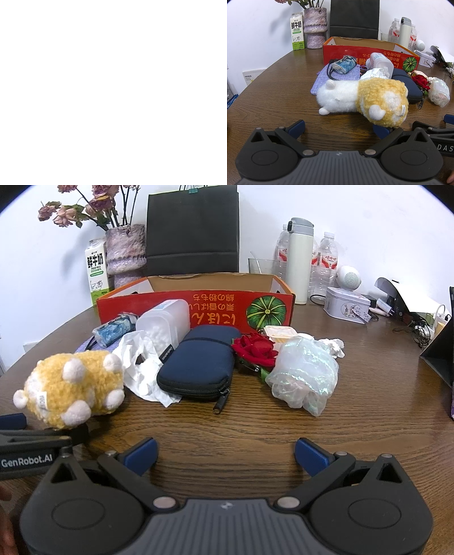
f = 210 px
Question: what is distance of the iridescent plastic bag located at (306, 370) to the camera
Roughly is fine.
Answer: Depth: 6 inches.

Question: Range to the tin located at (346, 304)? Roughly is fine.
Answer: 16 inches.

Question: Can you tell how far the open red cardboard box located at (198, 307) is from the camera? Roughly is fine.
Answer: Roughly 11 inches.

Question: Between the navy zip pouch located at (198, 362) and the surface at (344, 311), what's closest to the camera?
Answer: The navy zip pouch located at (198, 362) is closest.

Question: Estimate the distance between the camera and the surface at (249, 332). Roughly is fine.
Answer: Looks like 12 inches.

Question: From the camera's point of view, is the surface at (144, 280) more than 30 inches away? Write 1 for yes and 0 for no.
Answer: 0

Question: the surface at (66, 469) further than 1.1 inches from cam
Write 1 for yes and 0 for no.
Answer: 1

